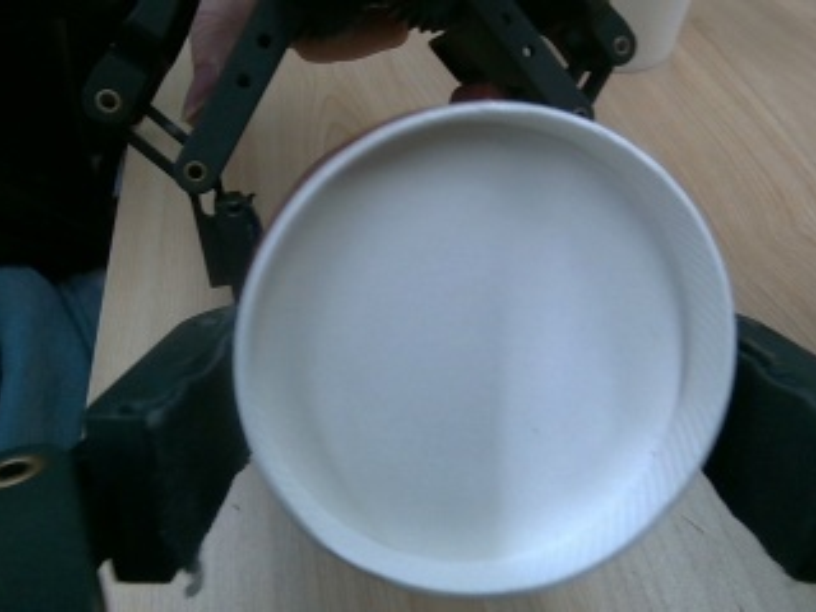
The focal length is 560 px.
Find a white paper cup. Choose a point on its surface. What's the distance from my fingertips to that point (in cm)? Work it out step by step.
Where the fingertips would meet: pixel (460, 348), depth: about 11.2 cm
White paper cup: pixel (483, 337), depth: about 7.7 cm
Forward = object depth - fingertip depth = 7.7 - 11.2 = -3.5 cm
Right of the fingertips: about 0.0 cm
Down from the fingertips: about -0.4 cm
Straight-line distance = sqrt(forward^2 + right^2 + down^2) = sqrt((-3.5)^2 + 0.0^2 + (-0.4)^2) = 3.5 cm
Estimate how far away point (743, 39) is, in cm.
30.7
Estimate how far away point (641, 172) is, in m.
0.074
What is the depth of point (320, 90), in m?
0.338
